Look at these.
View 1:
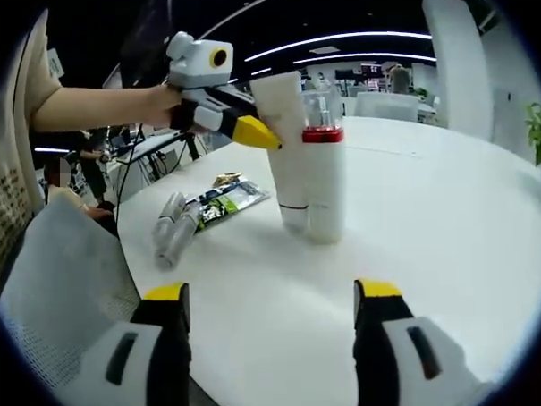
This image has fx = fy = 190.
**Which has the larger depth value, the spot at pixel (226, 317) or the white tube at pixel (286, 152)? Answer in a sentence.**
I'd go with the white tube at pixel (286, 152).

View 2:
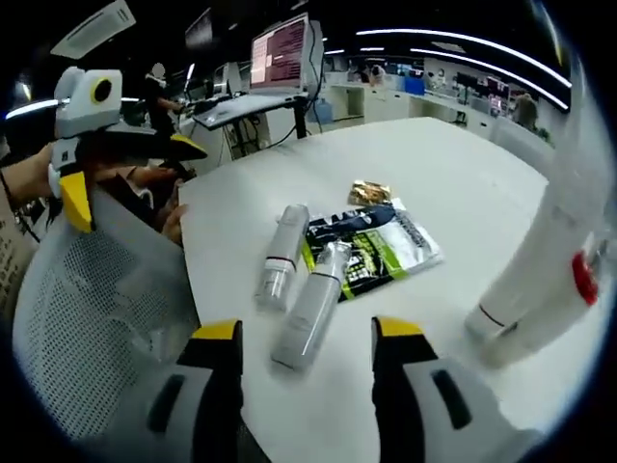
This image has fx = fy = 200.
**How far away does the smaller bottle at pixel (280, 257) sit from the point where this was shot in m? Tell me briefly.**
Somewhere near 0.191m.

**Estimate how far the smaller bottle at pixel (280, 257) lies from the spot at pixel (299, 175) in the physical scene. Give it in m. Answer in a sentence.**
It comes to 0.220m.

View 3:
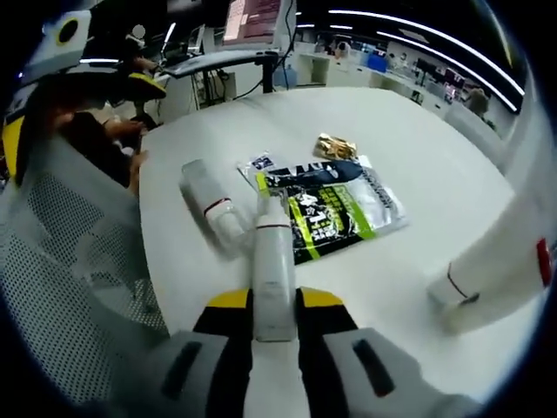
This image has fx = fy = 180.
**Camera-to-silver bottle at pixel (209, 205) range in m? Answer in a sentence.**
The depth is 0.151m.

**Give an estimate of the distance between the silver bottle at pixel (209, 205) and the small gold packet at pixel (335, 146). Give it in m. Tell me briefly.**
About 0.204m.

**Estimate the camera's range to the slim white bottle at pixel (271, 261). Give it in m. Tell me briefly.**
Somewhere near 0.118m.

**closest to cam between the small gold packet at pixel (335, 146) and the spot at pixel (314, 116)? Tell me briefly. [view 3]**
The small gold packet at pixel (335, 146), I think.

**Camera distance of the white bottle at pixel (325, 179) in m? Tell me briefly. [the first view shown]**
Maybe 0.171m.

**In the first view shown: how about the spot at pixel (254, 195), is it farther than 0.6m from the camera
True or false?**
False.

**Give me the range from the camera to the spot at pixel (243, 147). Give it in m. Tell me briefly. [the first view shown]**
Depth: 0.674m.

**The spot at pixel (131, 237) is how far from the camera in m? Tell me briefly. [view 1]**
0.299m, roughly.

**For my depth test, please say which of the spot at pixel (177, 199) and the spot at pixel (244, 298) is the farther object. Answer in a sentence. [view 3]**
The spot at pixel (177, 199) is farther.

